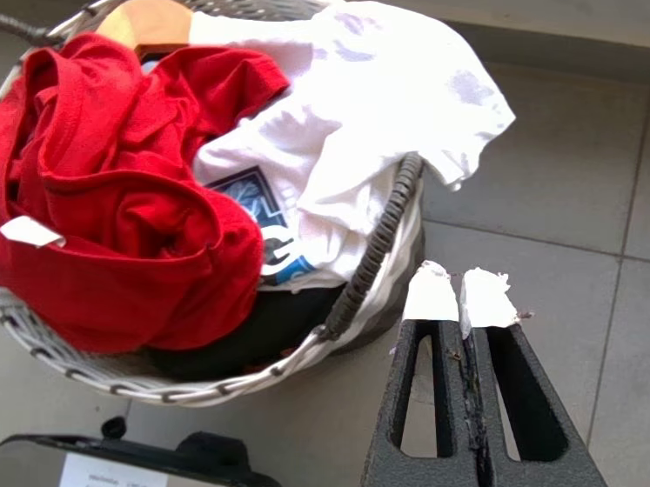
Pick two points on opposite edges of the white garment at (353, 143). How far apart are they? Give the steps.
True size: about 24.0 cm
Endpoints: (197, 155), (499, 133)
Size in the image = sqrt((499 - 197)^2 + (155 - 133)^2) = 303 px
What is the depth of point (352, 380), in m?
0.768
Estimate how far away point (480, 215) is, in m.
0.774
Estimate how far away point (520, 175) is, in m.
0.772
